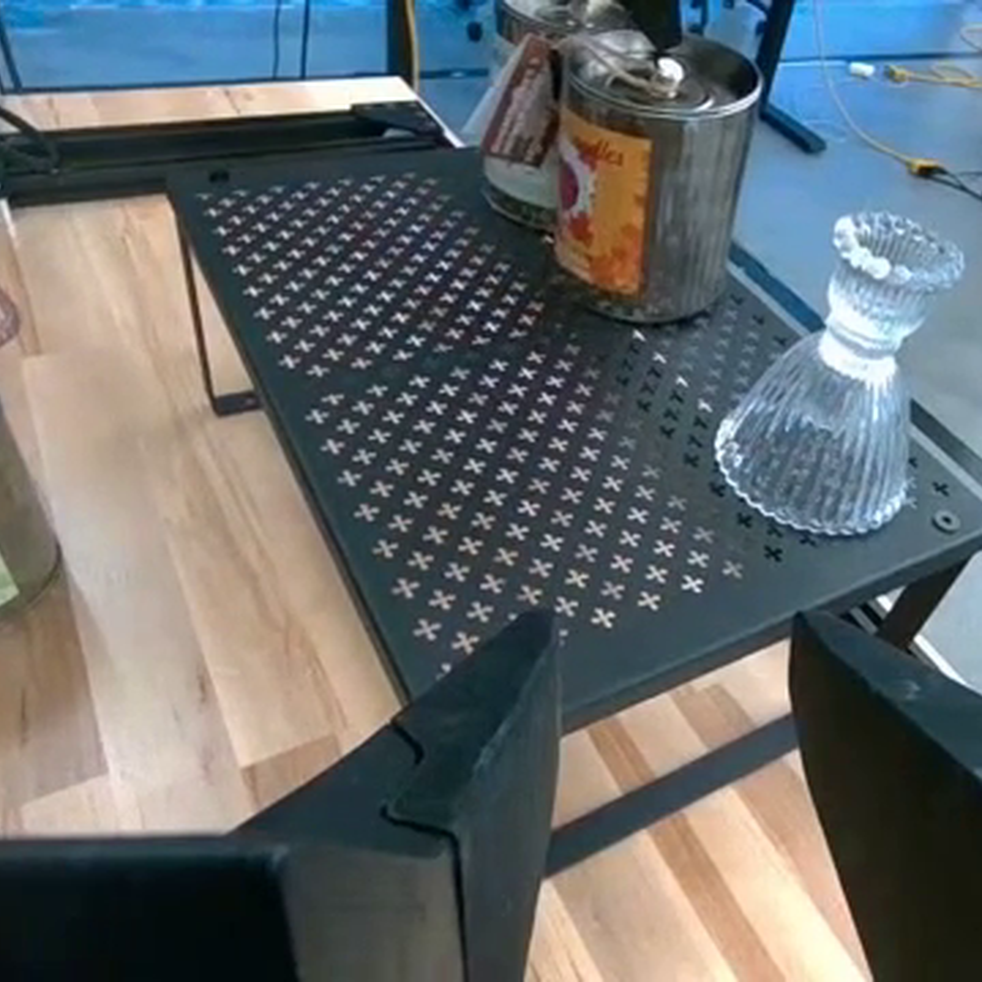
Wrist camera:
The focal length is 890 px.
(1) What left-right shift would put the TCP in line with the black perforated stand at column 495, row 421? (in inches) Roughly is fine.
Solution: Left by 2 in.
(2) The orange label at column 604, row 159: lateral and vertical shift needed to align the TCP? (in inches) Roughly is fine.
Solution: Left by 0 in / up by 2 in.
